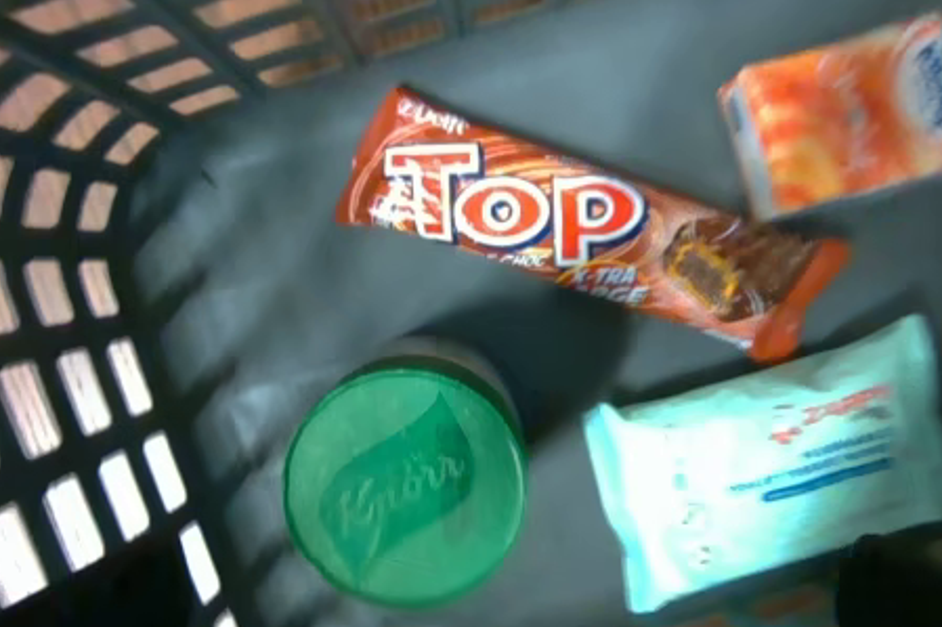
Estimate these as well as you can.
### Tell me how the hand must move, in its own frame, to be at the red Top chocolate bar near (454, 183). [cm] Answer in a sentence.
The red Top chocolate bar is 1.8 centimeters left, 1.5 centimeters up and 16.4 centimeters forward.

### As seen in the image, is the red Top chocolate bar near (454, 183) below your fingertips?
No.

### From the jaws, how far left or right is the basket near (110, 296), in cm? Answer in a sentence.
I'd say 13.7 centimeters left.

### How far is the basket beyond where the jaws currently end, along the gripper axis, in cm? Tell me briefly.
Close to 14.4 centimeters.

